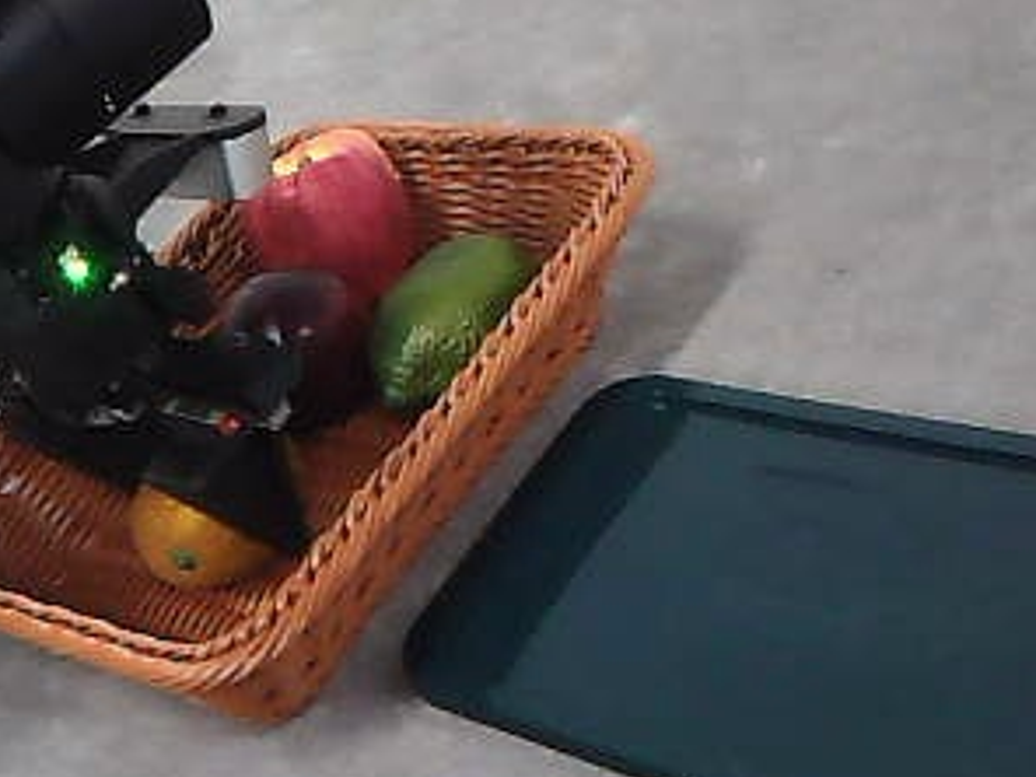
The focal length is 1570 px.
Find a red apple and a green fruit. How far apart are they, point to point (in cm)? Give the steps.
Red apple: at (327, 211), depth ≈ 62.8 cm
Green fruit: at (446, 306), depth ≈ 57.5 cm
Gap across the image ≈ 6.4 cm
Depth gap = 62.8 − 57.5 = 5.3 cm
Straight-line distance = √(gap across the image² + depth gap²) = √(6.4² + 5.3²) = 8.3 cm
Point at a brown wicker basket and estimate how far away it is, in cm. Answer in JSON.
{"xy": [19, 544], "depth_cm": 61.6}
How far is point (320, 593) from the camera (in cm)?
49.1
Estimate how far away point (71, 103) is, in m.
0.456
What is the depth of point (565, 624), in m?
0.523
